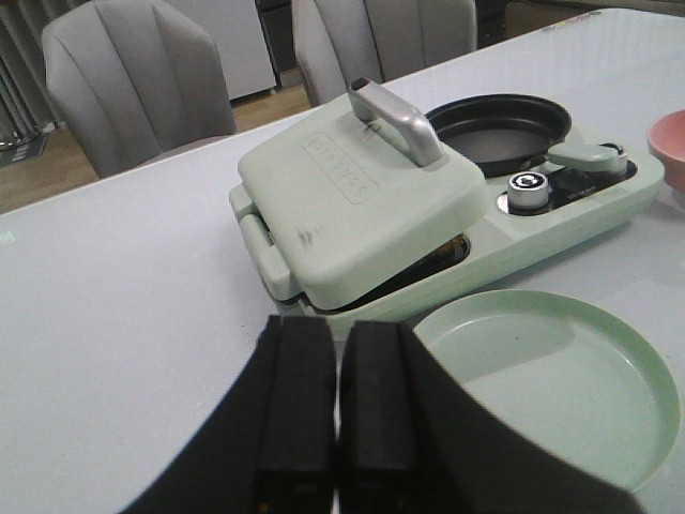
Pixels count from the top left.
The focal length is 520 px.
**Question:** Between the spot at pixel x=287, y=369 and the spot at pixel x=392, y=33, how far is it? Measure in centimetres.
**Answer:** 141.7 centimetres or so.

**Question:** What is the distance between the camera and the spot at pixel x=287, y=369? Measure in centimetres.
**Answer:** Close to 9.3 centimetres.

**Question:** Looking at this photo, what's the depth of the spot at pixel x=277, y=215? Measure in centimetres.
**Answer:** It's about 45.9 centimetres away.

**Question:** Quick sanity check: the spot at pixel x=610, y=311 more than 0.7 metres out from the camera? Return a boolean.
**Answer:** False

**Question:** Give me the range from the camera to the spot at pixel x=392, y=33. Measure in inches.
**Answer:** Estimated at 54.8 inches.

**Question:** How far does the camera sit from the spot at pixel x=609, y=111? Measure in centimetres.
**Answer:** 70.0 centimetres or so.

